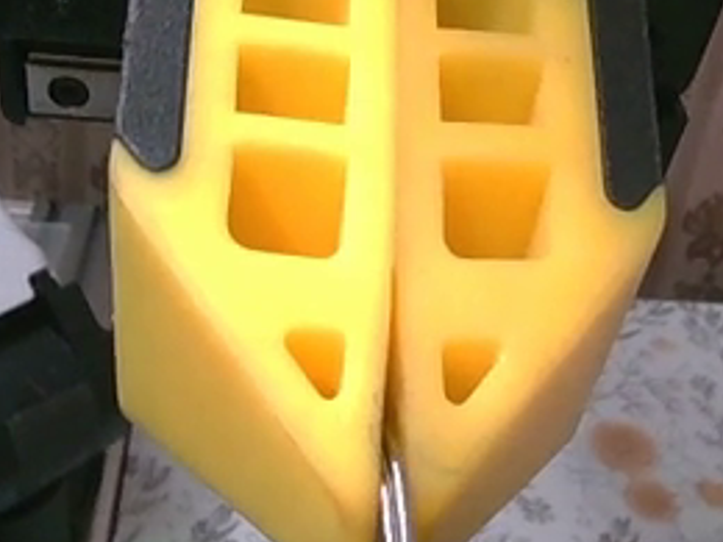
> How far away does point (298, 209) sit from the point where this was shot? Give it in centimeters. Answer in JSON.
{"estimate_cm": 10.1}
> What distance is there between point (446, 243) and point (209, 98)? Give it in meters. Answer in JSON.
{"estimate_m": 0.026}
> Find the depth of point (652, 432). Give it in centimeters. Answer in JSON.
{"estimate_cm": 62.3}
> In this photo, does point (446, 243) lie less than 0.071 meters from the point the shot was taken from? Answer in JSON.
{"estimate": false}
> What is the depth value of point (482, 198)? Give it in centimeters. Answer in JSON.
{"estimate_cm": 10.2}
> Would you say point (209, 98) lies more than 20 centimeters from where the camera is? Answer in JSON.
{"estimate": false}
